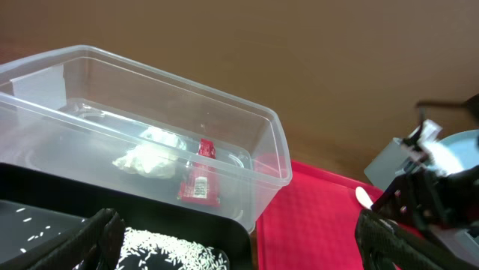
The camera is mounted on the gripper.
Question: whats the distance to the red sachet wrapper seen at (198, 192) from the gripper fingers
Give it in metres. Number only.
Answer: 0.174

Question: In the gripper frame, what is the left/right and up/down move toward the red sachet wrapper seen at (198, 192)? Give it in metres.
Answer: left by 0.044 and down by 0.097

